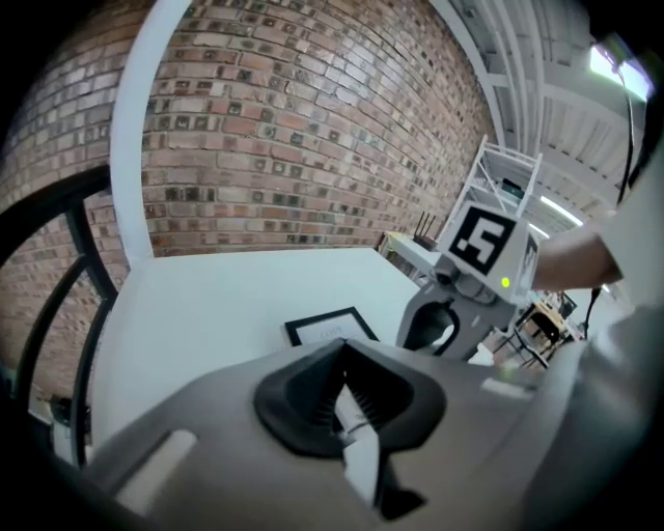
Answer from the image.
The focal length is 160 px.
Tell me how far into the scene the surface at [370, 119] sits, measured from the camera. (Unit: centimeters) 54.4
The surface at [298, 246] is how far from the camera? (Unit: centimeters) 77.2
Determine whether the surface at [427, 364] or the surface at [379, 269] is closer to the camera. surface at [427, 364]
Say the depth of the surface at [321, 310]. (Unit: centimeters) 32.1
